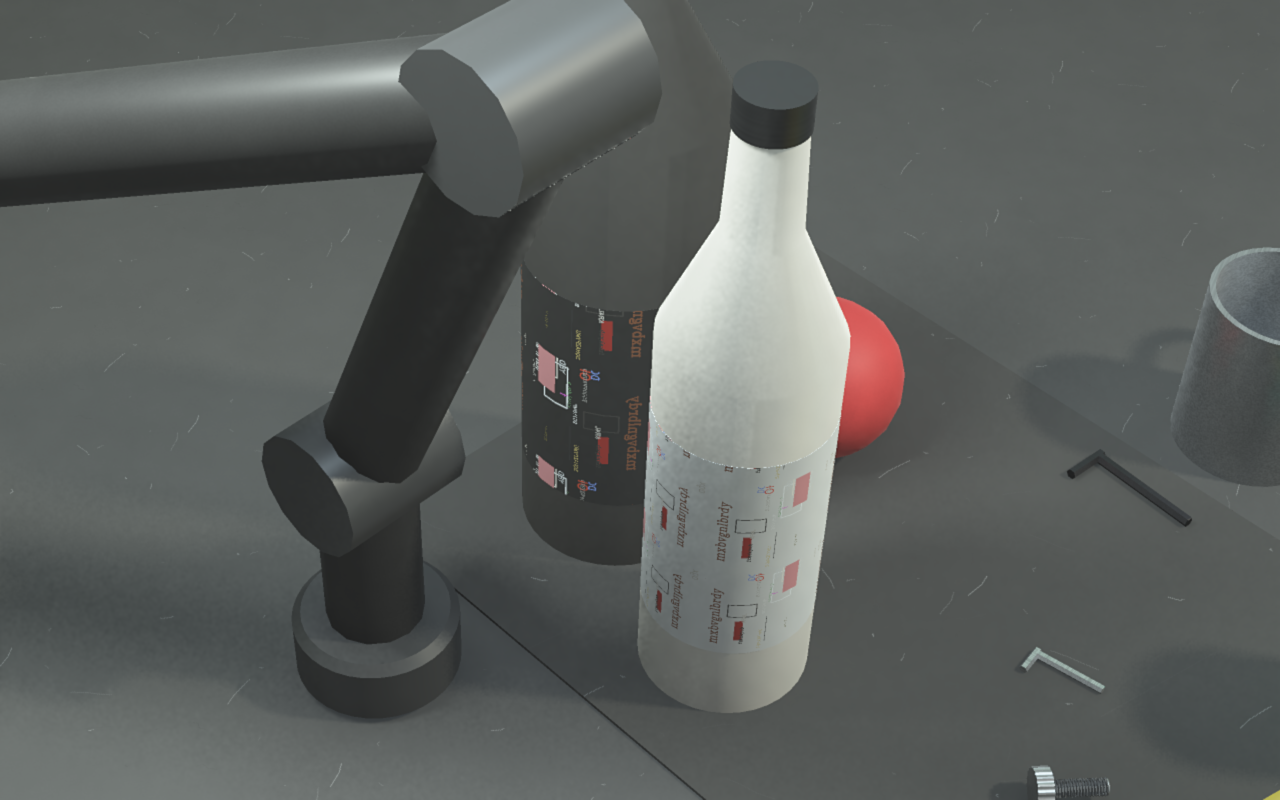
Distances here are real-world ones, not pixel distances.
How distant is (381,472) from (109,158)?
183mm

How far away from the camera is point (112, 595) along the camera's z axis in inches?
37.17

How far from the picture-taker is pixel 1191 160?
1.22 meters

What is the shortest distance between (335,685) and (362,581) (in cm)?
5.6

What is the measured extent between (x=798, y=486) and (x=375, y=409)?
170 millimetres

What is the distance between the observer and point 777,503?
0.82 m

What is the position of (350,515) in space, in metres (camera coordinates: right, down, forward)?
(-0.112, 0.044, 0.804)

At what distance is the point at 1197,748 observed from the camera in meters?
0.90

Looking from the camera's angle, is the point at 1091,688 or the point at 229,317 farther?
the point at 229,317

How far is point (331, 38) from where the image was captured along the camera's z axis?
1278 millimetres

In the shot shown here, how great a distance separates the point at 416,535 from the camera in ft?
2.82

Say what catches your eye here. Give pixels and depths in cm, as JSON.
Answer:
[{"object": "bottle", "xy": [743, 422], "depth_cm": 78.6}]

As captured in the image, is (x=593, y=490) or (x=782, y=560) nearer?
(x=782, y=560)

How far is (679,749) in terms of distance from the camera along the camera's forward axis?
89.0 cm

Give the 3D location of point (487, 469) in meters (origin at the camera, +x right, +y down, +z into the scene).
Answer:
(-0.074, 0.034, 1.009)

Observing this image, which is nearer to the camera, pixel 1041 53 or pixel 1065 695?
pixel 1065 695

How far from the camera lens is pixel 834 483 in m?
1.01

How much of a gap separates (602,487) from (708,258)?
187mm
